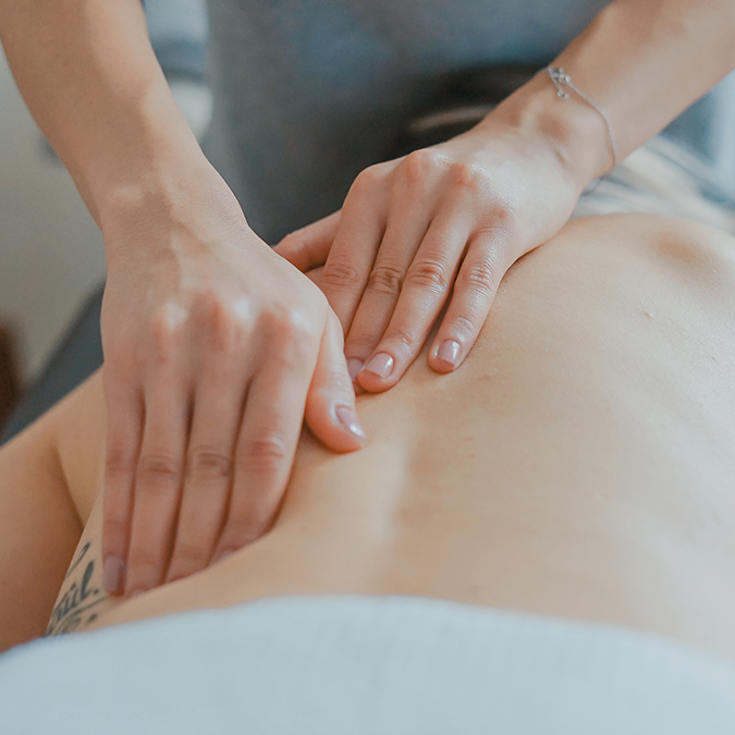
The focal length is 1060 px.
The distance from the camera to the silver chain bracelet comes out to 48cm.
The distance from the camera to pixel (652, 249) comes out to 41cm.
The distance from the camera to pixel (576, 119) comes out to 47cm.
